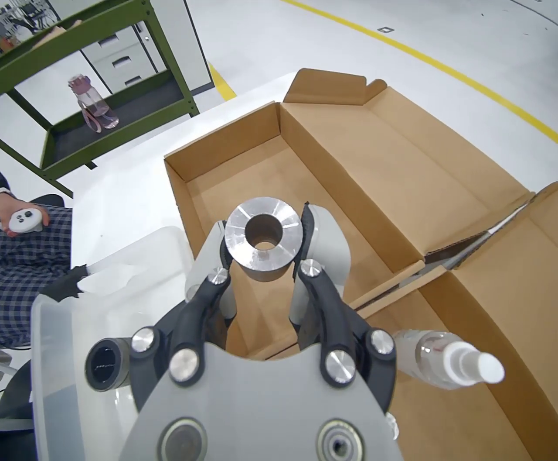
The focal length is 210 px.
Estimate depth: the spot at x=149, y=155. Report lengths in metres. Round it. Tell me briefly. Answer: The spot at x=149, y=155 appears at a camera distance of 0.45m.
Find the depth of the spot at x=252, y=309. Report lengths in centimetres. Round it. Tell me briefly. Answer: Measured from the camera, the spot at x=252, y=309 is 27cm away.
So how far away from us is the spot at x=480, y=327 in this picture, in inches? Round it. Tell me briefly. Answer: The range from the camera to the spot at x=480, y=327 is 7in.
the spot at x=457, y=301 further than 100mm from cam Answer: yes
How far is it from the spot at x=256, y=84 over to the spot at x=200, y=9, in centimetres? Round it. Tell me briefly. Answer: Straight-line distance, the spot at x=256, y=84 to the spot at x=200, y=9: 264cm.
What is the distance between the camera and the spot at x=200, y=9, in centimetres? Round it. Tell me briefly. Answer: From where the picture was taken, the spot at x=200, y=9 is about 291cm away.
